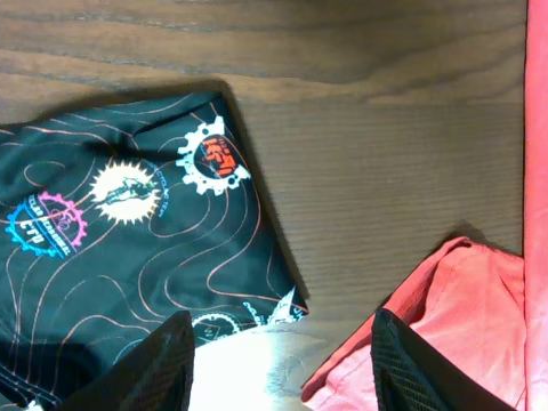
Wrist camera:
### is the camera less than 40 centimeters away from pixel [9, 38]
yep

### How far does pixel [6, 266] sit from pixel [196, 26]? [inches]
7.8 inches

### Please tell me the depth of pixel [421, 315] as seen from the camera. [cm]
28.6 centimeters

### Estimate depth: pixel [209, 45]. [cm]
23.9 centimeters

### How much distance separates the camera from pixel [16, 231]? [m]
0.238 meters

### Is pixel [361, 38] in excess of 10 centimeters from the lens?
yep

